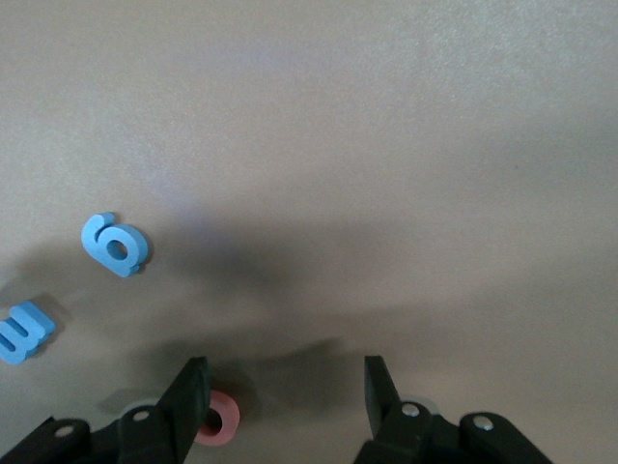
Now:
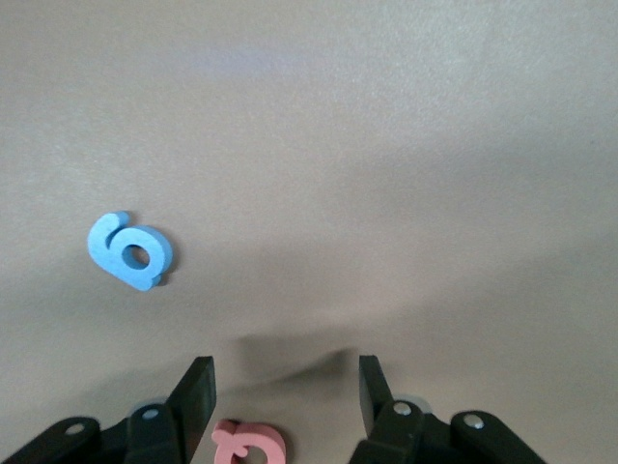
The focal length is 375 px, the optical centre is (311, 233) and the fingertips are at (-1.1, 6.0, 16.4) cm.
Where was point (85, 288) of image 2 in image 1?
[80, 272]
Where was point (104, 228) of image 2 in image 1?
[93, 226]
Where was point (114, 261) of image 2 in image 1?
[101, 252]
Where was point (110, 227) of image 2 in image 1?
[98, 226]
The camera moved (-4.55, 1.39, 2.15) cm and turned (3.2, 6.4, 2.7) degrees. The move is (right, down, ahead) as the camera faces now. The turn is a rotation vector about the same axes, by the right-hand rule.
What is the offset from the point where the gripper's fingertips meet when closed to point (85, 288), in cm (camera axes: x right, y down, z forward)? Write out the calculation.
In image 1: (80, 272)
Lens distortion: small
Without the rotation = (80, 272) rotated by (-3.2, -6.4, -2.7) degrees = (18, 310)
Shift in x = 18 - 85 = -67 px
Pixels from centre = 18 - 311 = -293 px
Depth = (focal length · move right - pixels from centre · move ahead) / shift = (375 · (-4.55) - (-293) · 2.15) / (-67) = (-1706.25 - (-629.95)) / (-67) = -1076.3 / (-67) = 16.1 cm
Right of the camera = (x - centre x) · depth / focal length = (85 - 311) · 16.1 / 375 = -9.7 cm
Down from the camera = (y - centre y) · depth / focal length = (288 - 233) · 16.1 / 375 = 2.4 cm
Offset = (right, down, depth) - fingertips = (-9.7, 2.4, 16.1) - (-1.1, 6.0, 16.4) = (-8.6, -3.6, -0.3) cm
Between the fingers? no
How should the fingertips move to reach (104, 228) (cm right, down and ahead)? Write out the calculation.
In image 1: (93, 226)
Lens distortion: small
Without the rotation = (93, 226) rotated by (-3.2, -6.4, -2.7) degrees = (33, 259)
Shift in x = 33 - 104 = -71 px
Pixels from centre = 33 - 311 = -278 px
Depth = (focal length · move right - pixels from centre · move ahead) / shift = (375 · (-4.55) - (-278) · 2.15) / (-71) = (-1706.25 - (-597.7)) / (-71) = -1108.55 / (-71) = 15.6 cm
Right of the camera = (x - centre x) · depth / focal length = (104 - 311) · 15.6 / 375 = -8.6 cm
Down from the camera = (y - centre y) · depth / focal length = (228 - 233) · 15.6 / 375 = -0.2 cm
Offset = (right, down, depth) - fingertips = (-8.6, -0.2, 15.6) - (-1.1, 6.0, 16.4) = (-7.5, -6.2, -0.8) cm
Between the fingers? no
